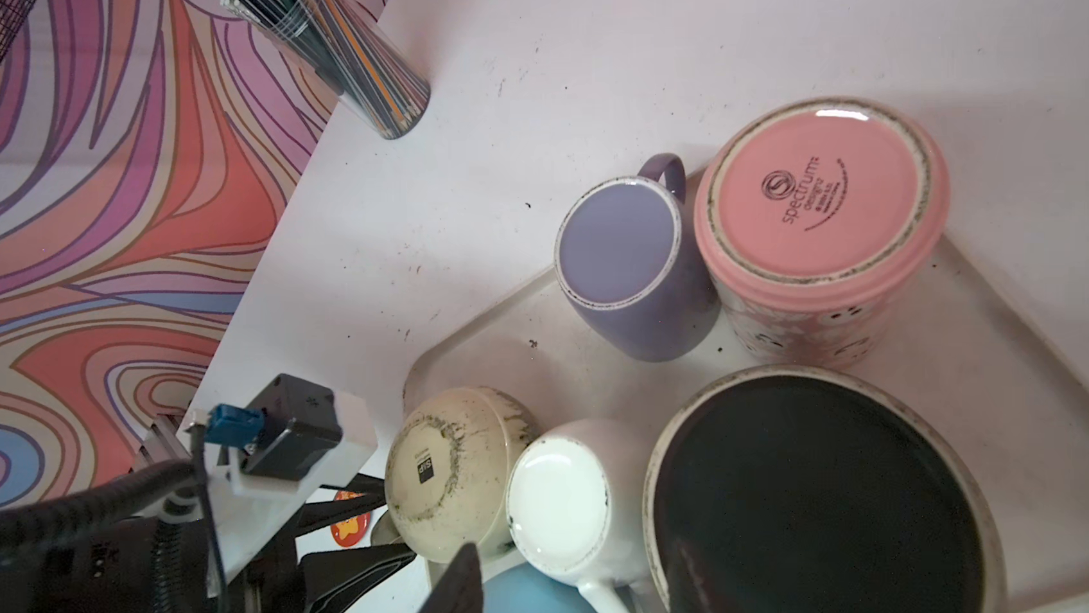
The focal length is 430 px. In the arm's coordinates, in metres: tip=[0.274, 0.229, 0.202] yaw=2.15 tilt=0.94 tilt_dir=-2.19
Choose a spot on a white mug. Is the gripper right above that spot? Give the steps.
White mug: at (576, 479)
Spot straight below the gripper: (654, 541)
Error right in the picture: about -0.035 m
Error up in the picture: about 0.022 m
Picture right, in the arm's axes = (cos(yaw), sin(yaw)) = (cos(2.15), sin(2.15)) = (-0.547, 0.837)
Picture up, in the arm's axes = (-sin(yaw), cos(yaw)) = (-0.837, -0.547)
Move = error right * picture right + error up * picture up = -0.035 * (-0.547, 0.837) + 0.022 * (-0.837, -0.547) = (0.001, -0.041) m
Goal = tip + move = (0.274, 0.229) + (0.001, -0.041) = (0.275, 0.188) m
Length of the move = sqrt(0.001^2 + (-0.041)^2) = 0.041 m
Lined up (within 0.02 m)? 0.041 >= 0.02, so no
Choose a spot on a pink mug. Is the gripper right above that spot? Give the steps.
Pink mug: at (820, 203)
Spot straight below the gripper: (654, 541)
Error right in the picture: about 0.075 m
Error up in the picture: about 0.110 m
Picture right, in the arm's axes = (cos(yaw), sin(yaw)) = (cos(2.15), sin(2.15)) = (-0.547, 0.837)
Picture up, in the arm's axes = (-sin(yaw), cos(yaw)) = (-0.837, -0.547)
Move = error right * picture right + error up * picture up = 0.075 * (-0.547, 0.837) + 0.110 * (-0.837, -0.547) = (-0.133, 0.003) m
Goal = tip + move = (0.274, 0.229) + (-0.133, 0.003) = (0.141, 0.232) m
Length of the move = sqrt((-0.133)^2 + 0.003^2) = 0.133 m
Lined up (within 0.02 m)? 0.133 >= 0.02, so no
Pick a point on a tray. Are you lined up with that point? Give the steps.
Tray: at (992, 356)
Spot straight below the gripper: (654, 541)
Error right in the picture: about 0.148 m
Error up in the picture: about 0.075 m
Picture right, in the arm's axes = (cos(yaw), sin(yaw)) = (cos(2.15), sin(2.15)) = (-0.547, 0.837)
Picture up, in the arm's axes = (-sin(yaw), cos(yaw)) = (-0.837, -0.547)
Move = error right * picture right + error up * picture up = 0.148 * (-0.547, 0.837) + 0.075 * (-0.837, -0.547) = (-0.144, 0.083) m
Goal = tip + move = (0.274, 0.229) + (-0.144, 0.083) = (0.130, 0.312) m
Length of the move = sqrt((-0.144)^2 + 0.083^2) = 0.166 m
Lined up (within 0.02 m)? 0.166 >= 0.02, so no
